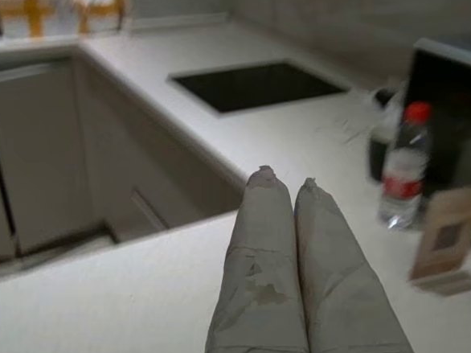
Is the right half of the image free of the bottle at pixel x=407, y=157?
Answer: no
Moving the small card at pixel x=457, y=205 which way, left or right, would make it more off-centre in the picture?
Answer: right
